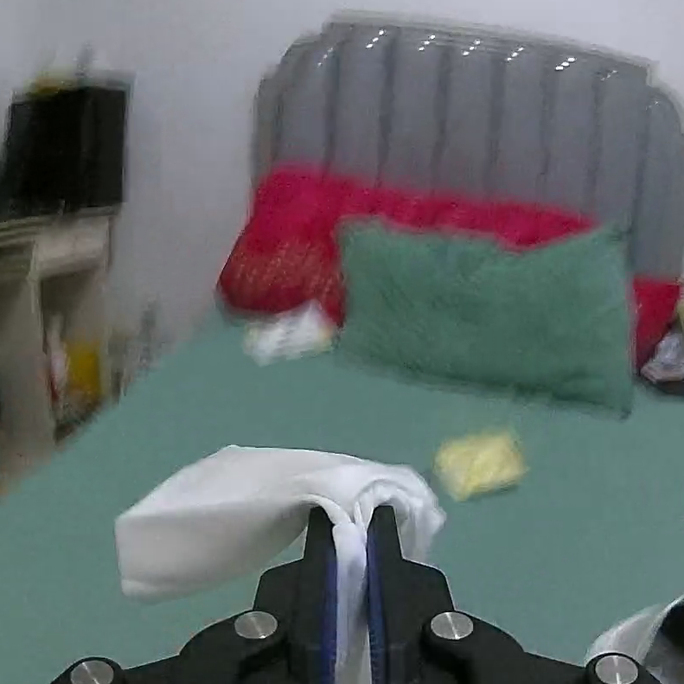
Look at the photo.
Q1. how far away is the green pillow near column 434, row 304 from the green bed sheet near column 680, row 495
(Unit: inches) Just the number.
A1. 23.9

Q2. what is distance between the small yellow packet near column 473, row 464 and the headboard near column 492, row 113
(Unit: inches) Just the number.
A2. 48.0

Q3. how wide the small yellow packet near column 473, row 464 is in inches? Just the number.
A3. 4.7

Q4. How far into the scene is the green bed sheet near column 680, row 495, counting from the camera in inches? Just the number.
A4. 25.6

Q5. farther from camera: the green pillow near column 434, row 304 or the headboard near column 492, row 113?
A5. headboard

